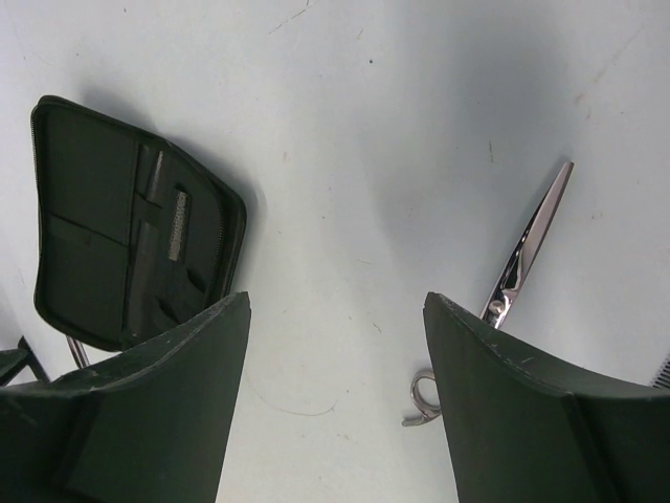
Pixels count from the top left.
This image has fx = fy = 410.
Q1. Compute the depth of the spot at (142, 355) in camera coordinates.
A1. The spot at (142, 355) sits about 8.8 cm away.

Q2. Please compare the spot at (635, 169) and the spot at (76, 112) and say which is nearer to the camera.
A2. Looks like the spot at (635, 169).

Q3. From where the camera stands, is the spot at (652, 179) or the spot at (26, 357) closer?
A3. That would be the spot at (652, 179).

